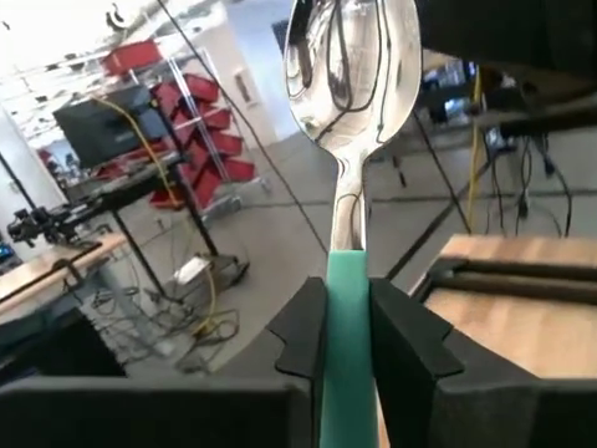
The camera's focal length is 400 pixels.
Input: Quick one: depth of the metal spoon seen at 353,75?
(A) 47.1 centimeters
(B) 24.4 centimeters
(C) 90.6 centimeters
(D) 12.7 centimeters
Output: D
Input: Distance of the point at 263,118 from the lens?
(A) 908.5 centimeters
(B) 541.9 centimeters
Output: B
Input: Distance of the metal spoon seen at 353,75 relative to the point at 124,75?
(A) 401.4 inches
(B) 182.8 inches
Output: B
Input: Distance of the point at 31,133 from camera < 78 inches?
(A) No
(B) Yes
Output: A
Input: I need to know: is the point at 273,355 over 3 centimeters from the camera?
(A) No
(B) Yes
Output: B
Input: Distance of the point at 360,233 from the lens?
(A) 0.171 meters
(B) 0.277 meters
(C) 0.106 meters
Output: C
